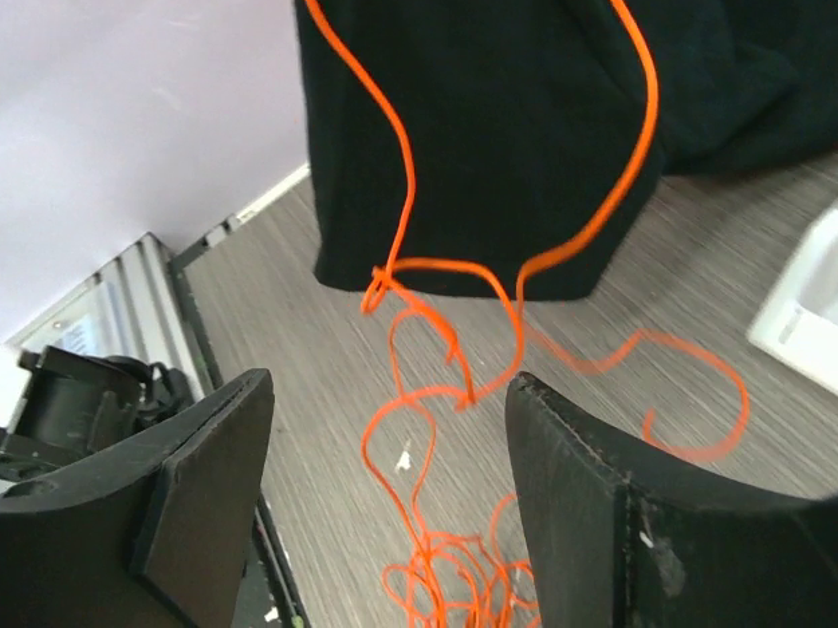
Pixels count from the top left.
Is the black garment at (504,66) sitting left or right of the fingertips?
Right, no doubt.

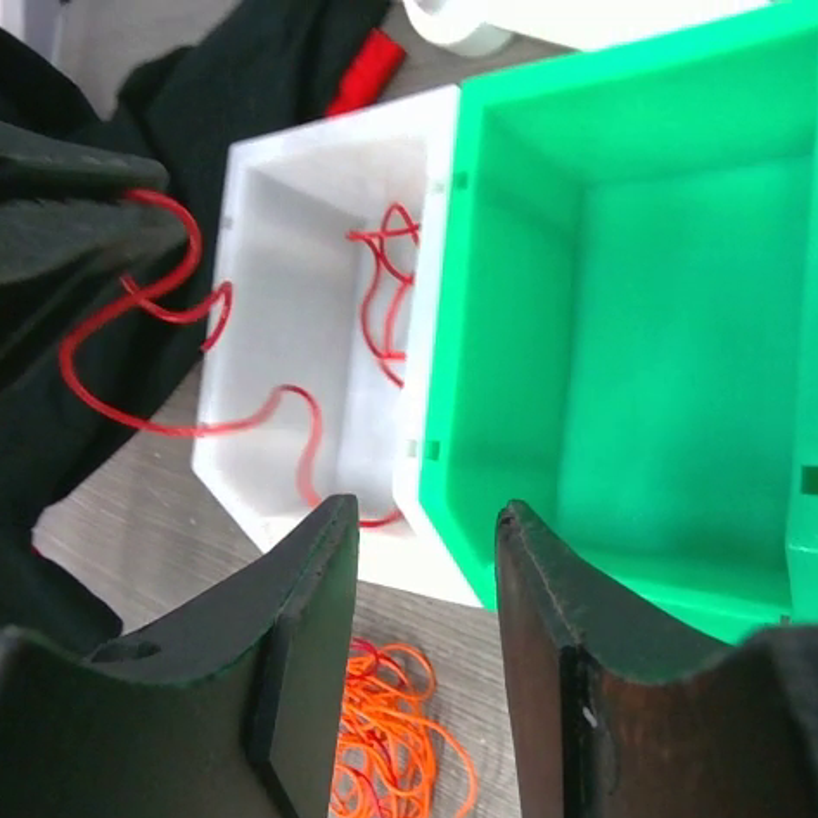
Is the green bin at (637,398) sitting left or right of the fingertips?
Right, no doubt.

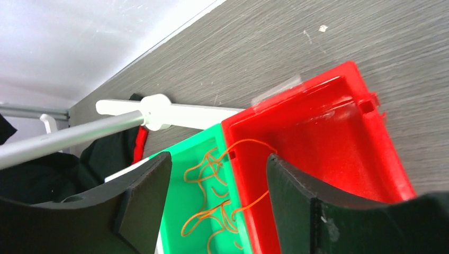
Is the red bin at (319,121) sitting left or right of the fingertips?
Right, no doubt.

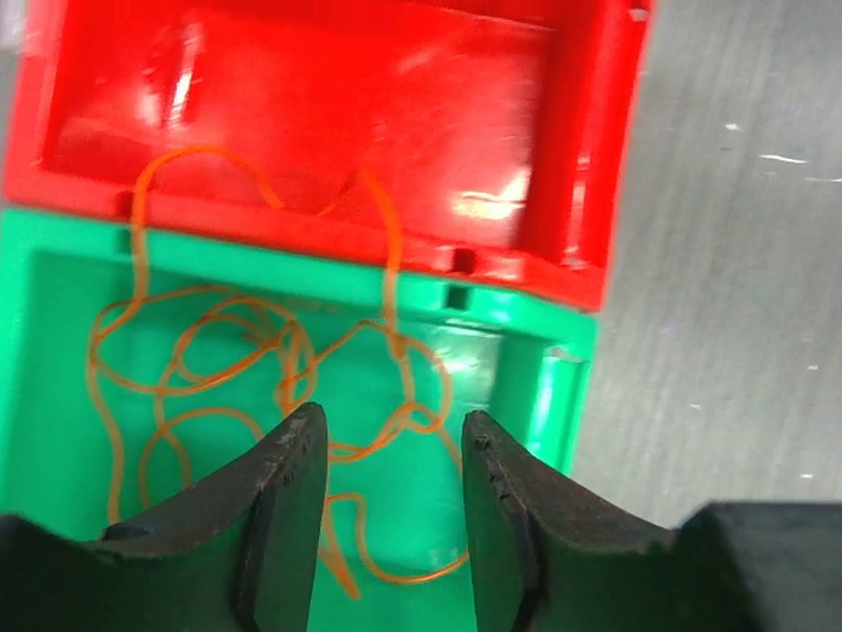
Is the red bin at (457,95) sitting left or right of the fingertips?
Right, no doubt.

